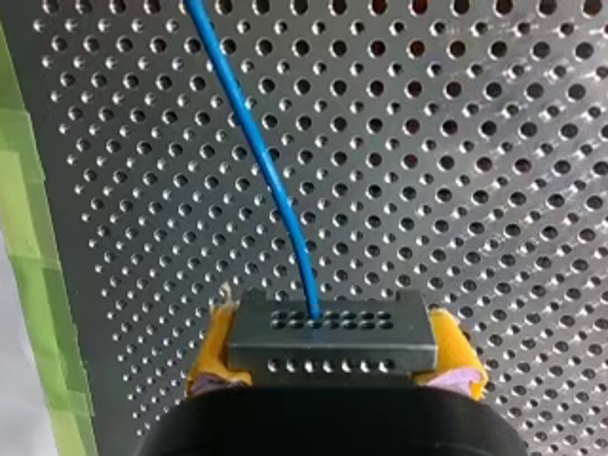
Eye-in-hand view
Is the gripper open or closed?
The gripper is closed on a grey block with holes.

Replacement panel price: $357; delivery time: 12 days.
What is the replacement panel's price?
The replacement panel's price is $357.

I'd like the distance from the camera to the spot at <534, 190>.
about 31.5 cm

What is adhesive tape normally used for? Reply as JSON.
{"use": "sticking or holding things together"}

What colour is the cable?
The cable is blue.

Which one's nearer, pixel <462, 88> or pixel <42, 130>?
pixel <462, 88>

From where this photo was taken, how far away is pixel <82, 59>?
about 33.7 cm

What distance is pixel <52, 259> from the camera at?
about 41.1 cm

